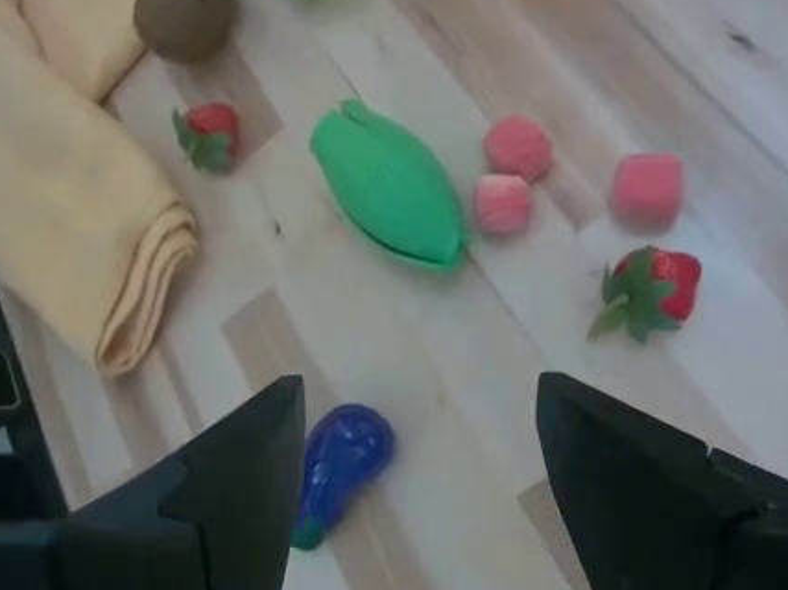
**Question:** Were the red strawberry at column 648, row 288 swapped with the purple eggplant, would the red strawberry at column 648, row 288 move toward the right side of the frame?
**Answer:** no

**Question:** An instruction says 'move ___ from the red strawberry at column 648, row 288 to reach the purple eggplant' in the camera's view. Which word would make it wrong, right or left?
**Answer:** right

**Question:** If the yellow cloth at column 78, row 227 had to be moved to sit on the centre marker, should it go right or left?
**Answer:** right

